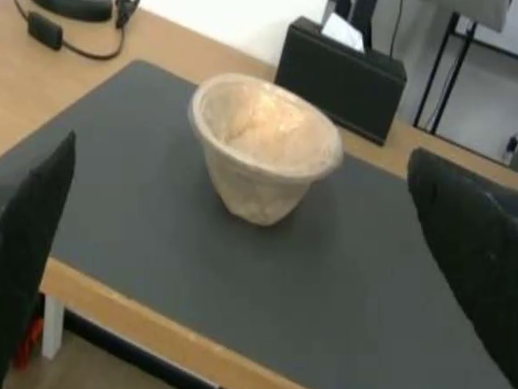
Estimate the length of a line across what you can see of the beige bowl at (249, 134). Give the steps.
Real span ≈ 13.7 cm
Edges: (202, 85), (305, 192)
Span in the image = √((305 - 202)² + (192 - 85)²) = 149 px
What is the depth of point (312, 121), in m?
0.494
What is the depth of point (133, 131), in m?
0.502
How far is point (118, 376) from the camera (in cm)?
121.8
